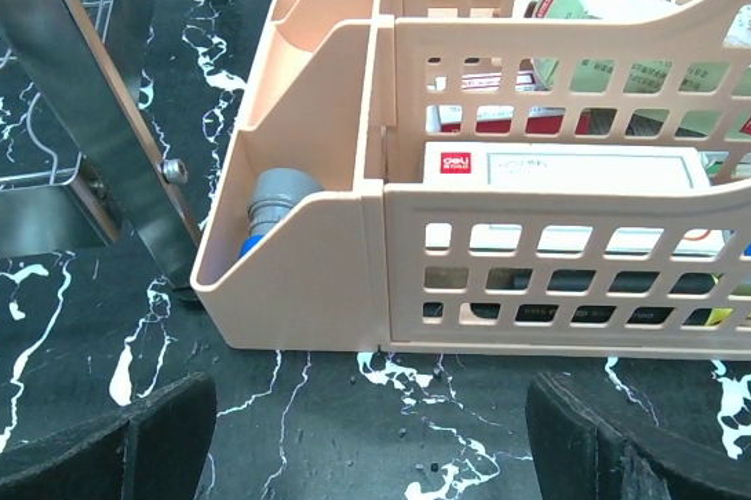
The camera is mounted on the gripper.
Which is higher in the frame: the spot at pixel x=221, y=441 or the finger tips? the finger tips
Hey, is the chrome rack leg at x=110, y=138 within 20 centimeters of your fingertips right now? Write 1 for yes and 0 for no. 1
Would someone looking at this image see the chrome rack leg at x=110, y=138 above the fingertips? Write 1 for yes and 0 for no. 1
